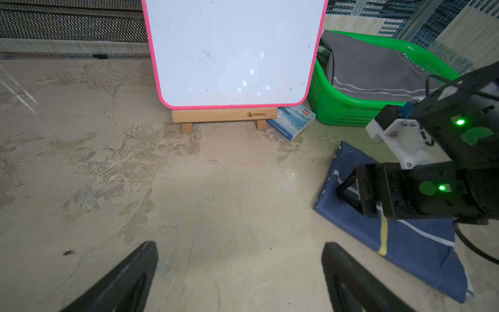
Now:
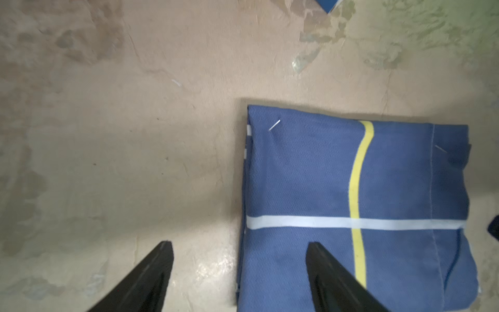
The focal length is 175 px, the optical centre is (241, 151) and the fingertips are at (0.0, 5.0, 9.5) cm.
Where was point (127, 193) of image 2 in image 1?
[191, 215]
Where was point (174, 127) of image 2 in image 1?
[218, 184]
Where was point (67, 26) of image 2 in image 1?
[178, 142]
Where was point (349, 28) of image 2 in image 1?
[301, 147]
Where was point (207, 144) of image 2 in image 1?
[233, 193]
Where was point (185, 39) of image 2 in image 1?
[226, 149]
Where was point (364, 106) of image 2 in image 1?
[314, 180]
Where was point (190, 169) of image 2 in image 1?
[224, 205]
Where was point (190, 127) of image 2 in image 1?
[226, 185]
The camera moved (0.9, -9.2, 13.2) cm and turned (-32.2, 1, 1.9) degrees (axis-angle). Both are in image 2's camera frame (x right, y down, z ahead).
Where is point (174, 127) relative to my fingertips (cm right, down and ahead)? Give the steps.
Same point in image 1: (218, 184)
Lens distortion: small, but non-square pixels can throw off triangulation
Estimated depth ≈ 14.3 cm
Right of the camera = (x − centre x) × depth / focal length = (174 − 241) × 14.3 / 175 = -5.5 cm
Down from the camera = (y − centre y) × depth / focal length = (127 − 151) × 14.3 / 175 = -2.0 cm
Offset = (right, down, depth) − fingertips = (-5.5, -2.0, 14.3) − (0.0, 5.0, 9.5) = (-5.5, -7.0, 4.8) cm
Between the fingers? no
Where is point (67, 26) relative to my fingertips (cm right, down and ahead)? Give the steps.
Same point in image 1: (178, 142)
Lens distortion: small
Corrected for the turn = (178, 142) rotated by (32.2, -1, -1.9) degrees = (158, 30)
Disparity in x = 158 − 67 = 91 px
Pixels from centre = 158 − 241 = -83 px
Depth = (focal length × move right − pixels from centre × move ahead) / disparity = (175 × 0.9 − (-83) × 13.2) / 91 = (157.5 − (-1095.6)) / 91 = 1253.1 / 91 = 13.8 cm
Right of the camera ≈ -13.8 cm
Down from the camera ≈ -9.3 cm
Offset = (right, down, depth) − fingertips = (-13.8, -9.3, 13.8) − (0.0, 5.0, 9.5) = (-13.8, -14.3, 4.3) cm
Between the fingers? no
